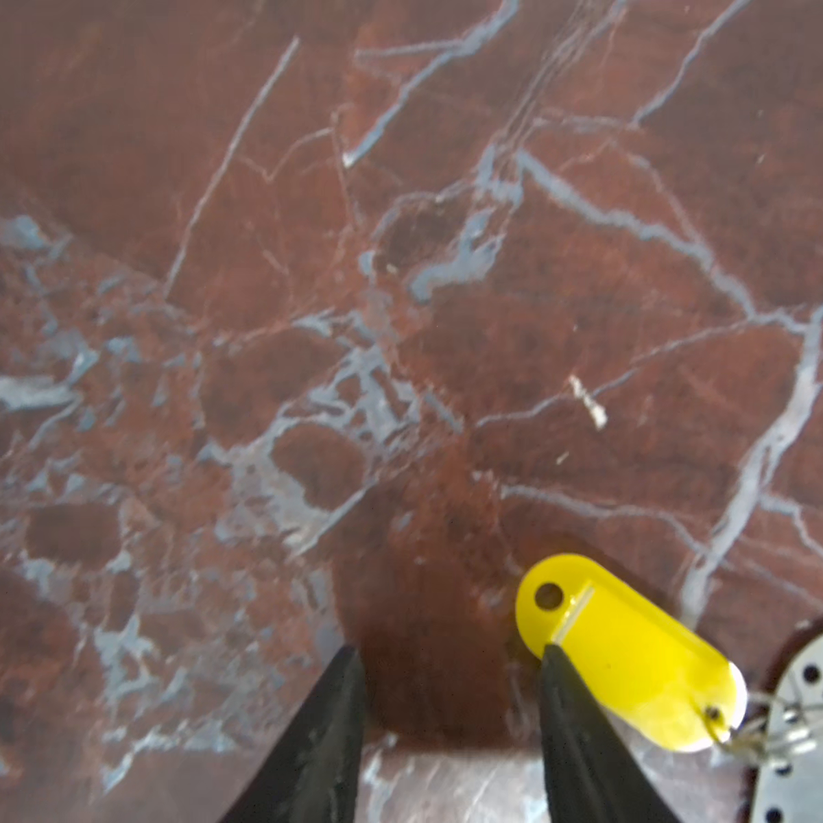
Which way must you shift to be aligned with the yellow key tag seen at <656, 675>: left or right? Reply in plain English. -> The lateral correction needed for the yellow key tag seen at <656, 675> is to the right.
